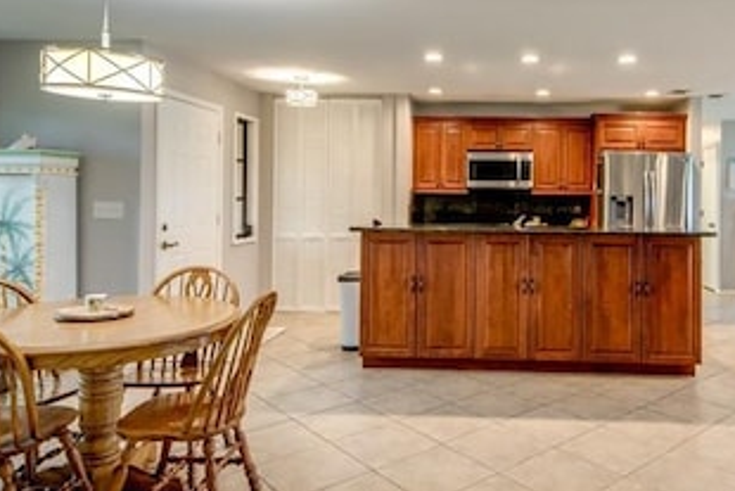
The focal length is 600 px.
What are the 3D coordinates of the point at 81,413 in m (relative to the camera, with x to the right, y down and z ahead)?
(-1.17, 0.70, 2.94)

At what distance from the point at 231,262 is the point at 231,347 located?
12.3 ft

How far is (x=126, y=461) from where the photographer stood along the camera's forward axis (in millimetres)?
2540

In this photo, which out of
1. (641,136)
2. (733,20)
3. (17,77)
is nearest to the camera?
(733,20)

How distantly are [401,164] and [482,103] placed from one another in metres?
1.25

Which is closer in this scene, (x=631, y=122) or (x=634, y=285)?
(x=634, y=285)

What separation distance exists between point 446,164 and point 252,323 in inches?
183

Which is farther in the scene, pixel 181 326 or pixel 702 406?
pixel 702 406

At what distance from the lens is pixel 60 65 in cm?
264

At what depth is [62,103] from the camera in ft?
15.8

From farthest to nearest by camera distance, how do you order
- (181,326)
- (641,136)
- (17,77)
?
(641,136)
(17,77)
(181,326)

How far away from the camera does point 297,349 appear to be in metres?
5.38

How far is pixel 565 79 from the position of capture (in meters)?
5.39

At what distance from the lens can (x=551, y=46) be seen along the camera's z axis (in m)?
4.16

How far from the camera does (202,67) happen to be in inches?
216

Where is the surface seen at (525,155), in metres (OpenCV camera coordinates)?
(1.84, -1.04, 6.59)

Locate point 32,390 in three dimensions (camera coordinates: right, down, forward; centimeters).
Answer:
(-108, 46, 231)

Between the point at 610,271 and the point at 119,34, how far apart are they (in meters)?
3.92

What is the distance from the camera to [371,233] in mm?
4656

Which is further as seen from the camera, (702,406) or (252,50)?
(252,50)

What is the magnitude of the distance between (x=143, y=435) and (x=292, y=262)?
177 inches

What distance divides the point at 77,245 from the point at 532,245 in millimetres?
3341

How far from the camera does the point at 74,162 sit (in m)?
4.70
